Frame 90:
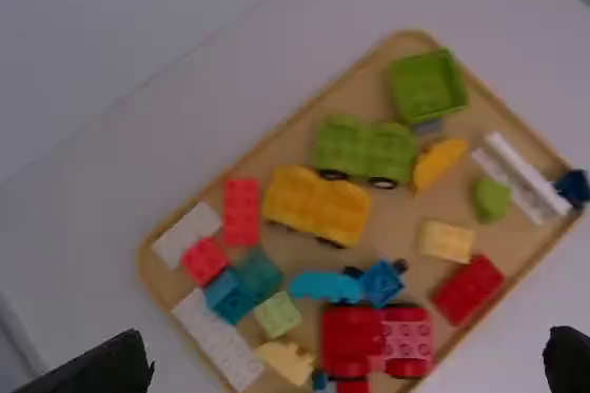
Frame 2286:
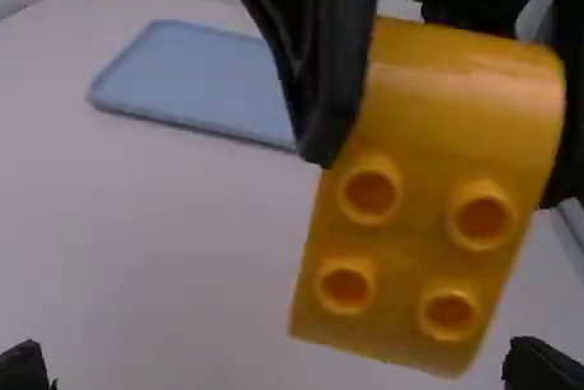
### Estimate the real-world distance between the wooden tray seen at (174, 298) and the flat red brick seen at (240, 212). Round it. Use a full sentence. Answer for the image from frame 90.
The direct distance between the wooden tray seen at (174, 298) and the flat red brick seen at (240, 212) works out to 10 cm.

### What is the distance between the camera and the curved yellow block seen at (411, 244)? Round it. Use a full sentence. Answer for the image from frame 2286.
Seen from the camera, the curved yellow block seen at (411, 244) lies at a depth of 7 cm.

